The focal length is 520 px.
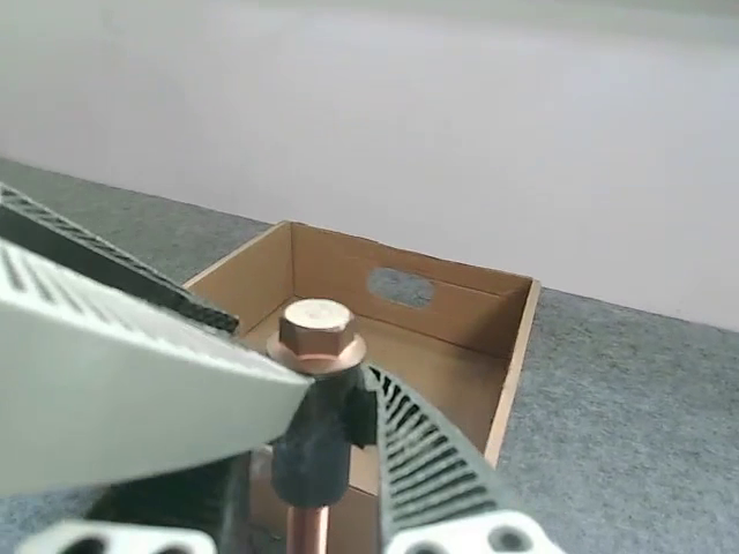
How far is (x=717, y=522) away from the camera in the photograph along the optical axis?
26.1 centimetres

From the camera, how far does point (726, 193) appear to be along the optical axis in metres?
0.36

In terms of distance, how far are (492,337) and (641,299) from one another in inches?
6.03

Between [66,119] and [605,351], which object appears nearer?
[605,351]

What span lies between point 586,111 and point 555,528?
0.27m

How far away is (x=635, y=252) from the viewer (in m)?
0.41

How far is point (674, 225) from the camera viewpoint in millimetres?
386

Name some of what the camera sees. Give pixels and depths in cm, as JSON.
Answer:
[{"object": "black sleeve", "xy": [313, 444], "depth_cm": 11.1}]

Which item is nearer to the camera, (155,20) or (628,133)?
(628,133)

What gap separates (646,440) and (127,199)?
0.54 m

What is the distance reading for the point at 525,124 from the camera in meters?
0.39

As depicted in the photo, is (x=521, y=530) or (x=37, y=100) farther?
(x=37, y=100)

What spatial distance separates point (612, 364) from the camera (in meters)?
0.38

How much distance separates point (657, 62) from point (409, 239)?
0.729 ft

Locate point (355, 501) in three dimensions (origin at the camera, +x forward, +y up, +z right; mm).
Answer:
(198, -87, -2)

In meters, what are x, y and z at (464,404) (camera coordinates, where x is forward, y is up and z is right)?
(0.324, -0.083, 0.064)

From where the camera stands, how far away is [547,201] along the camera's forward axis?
16.10 inches

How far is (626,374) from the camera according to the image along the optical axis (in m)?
0.37
